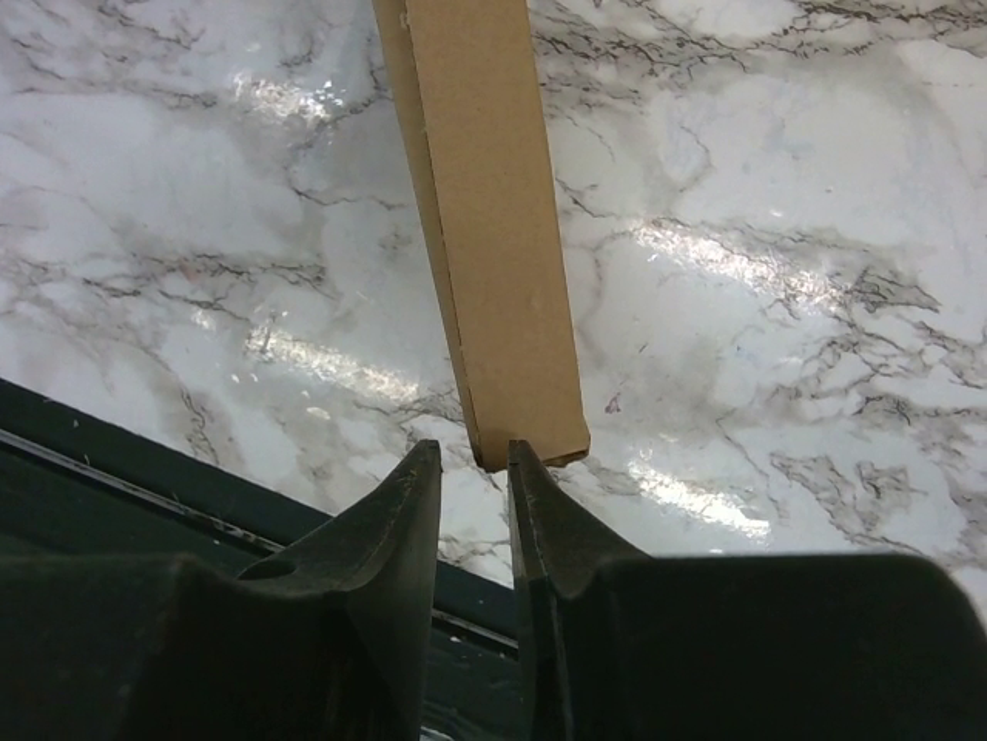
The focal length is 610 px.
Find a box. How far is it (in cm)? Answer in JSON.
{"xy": [457, 54], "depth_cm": 13.9}
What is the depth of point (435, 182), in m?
0.143
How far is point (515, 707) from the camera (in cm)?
32.5
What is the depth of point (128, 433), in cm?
31.7
